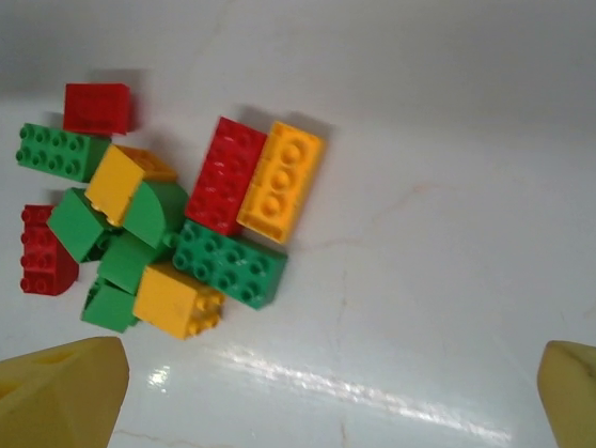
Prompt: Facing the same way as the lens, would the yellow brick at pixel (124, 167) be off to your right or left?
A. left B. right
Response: A

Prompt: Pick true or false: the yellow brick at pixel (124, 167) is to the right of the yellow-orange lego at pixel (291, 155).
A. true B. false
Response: B

